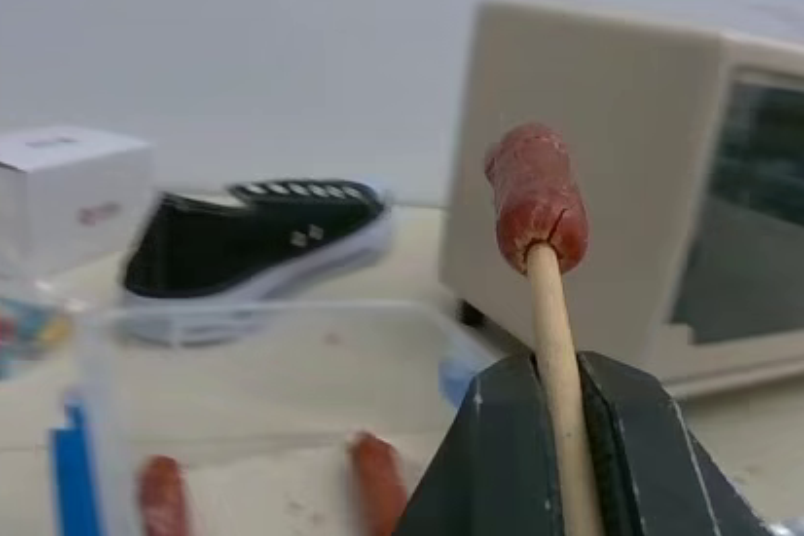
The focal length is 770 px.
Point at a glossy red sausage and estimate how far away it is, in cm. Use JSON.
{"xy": [536, 191], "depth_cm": 12.6}
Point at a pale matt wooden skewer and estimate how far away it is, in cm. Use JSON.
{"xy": [565, 429], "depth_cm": 7.9}
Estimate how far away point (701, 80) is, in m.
0.329
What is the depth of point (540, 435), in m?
0.073
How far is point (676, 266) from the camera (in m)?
0.356
